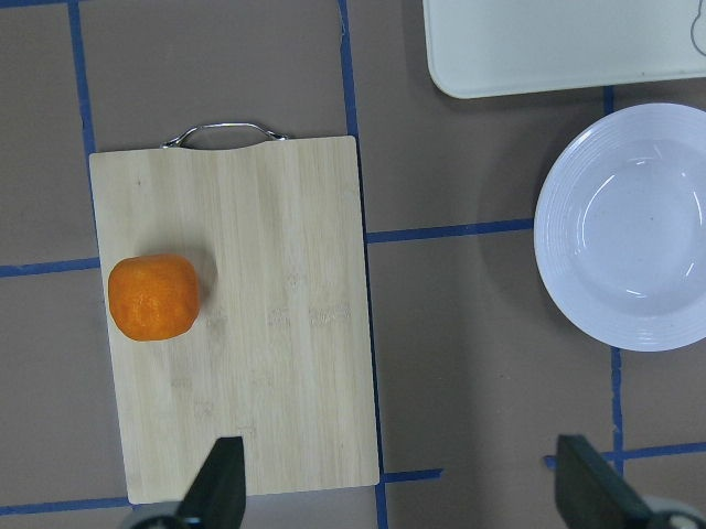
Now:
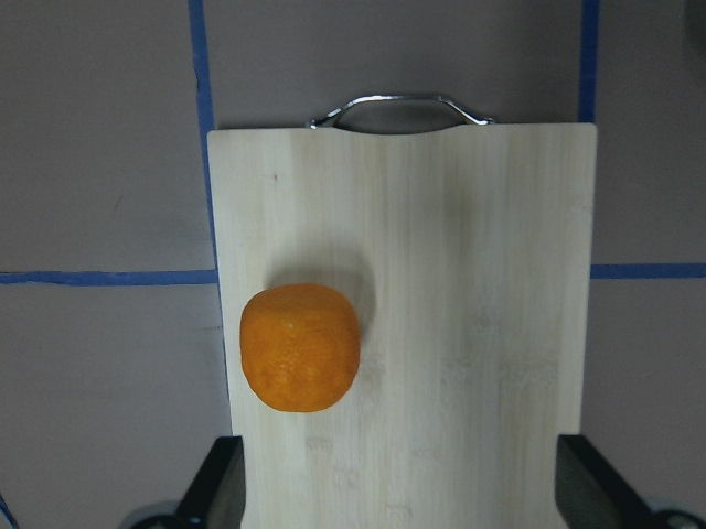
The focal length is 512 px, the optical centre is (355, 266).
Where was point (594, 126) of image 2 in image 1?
[353, 137]
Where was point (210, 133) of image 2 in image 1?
[91, 155]
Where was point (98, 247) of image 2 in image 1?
[8, 244]
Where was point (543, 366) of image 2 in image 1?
[340, 307]
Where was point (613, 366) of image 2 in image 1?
[393, 306]
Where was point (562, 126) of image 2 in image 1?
[331, 139]
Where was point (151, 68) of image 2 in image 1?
[49, 113]
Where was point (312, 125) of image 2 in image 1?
[164, 146]
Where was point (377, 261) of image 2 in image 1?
[215, 238]
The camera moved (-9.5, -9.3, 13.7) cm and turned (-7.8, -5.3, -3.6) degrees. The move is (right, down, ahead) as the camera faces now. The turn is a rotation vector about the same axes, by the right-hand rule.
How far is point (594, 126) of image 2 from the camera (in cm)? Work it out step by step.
Match in image 1: (353, 137)
Lens distortion: small
Corrected for the turn = (353, 137) rotated by (7.8, 5.3, 3.6) degrees = (412, 61)
Parallax in x = 412 - 594 = -182 px
Pixels from centre = 412 - 355 = 57 px
Depth = (focal length * move right - pixels from centre * move ahead) / parallax = (512 * (-9.5) - 57 * 13.7) / (-182) = (-4864 - 780.9) / (-182) = -5644.9 / (-182) = 31.0 cm
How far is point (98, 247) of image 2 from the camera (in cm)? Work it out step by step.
Match in image 1: (8, 244)
Lens distortion: small
Corrected for the turn = (8, 244) rotated by (7.8, 5.3, 3.6) degrees = (72, 157)
Parallax in y = 157 - 247 = -90 px
Pixels from centre = 157 - 266 = -109 px
Depth = (focal length * move down - pixels from centre * move ahead) / parallax = (512 * (-9.3) - (-109) * 13.7) / (-90) = (-4761.6 - (-1493.3)) / (-90) = -3268.3 / (-90) = 36.3 cm
